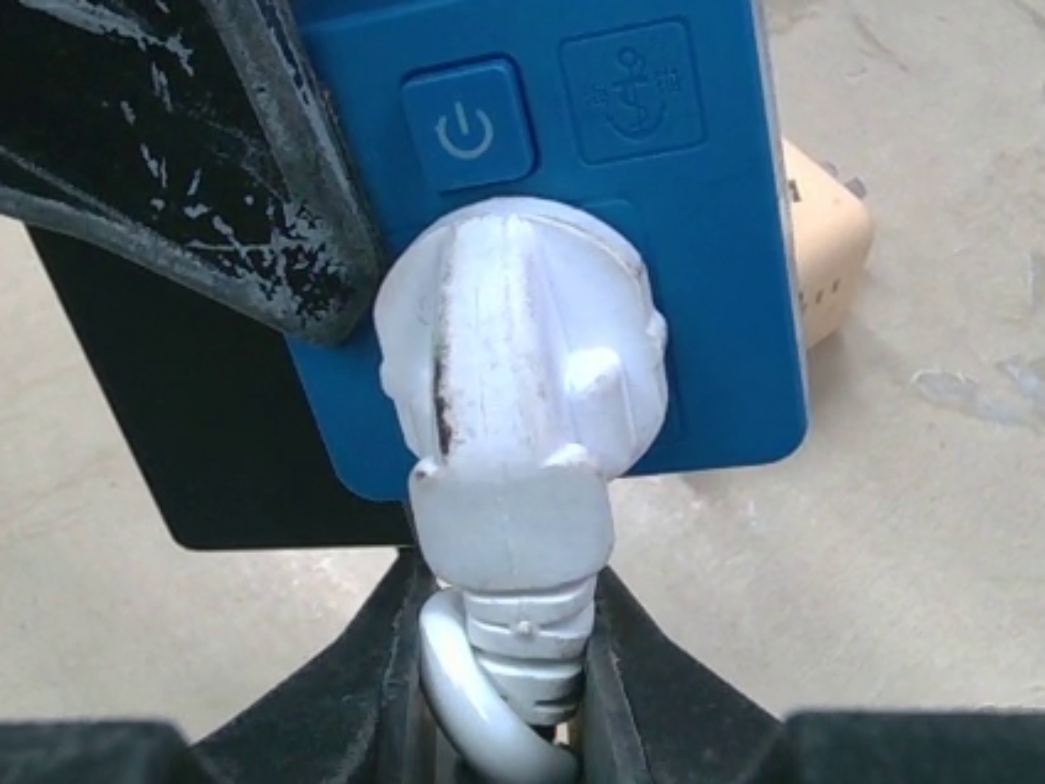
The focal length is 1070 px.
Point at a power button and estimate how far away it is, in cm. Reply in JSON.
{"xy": [474, 149], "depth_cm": 10.9}
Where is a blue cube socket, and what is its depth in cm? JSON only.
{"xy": [540, 57], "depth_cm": 10.5}
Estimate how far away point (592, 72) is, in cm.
10.5
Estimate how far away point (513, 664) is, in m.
0.11
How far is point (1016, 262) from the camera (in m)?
0.34
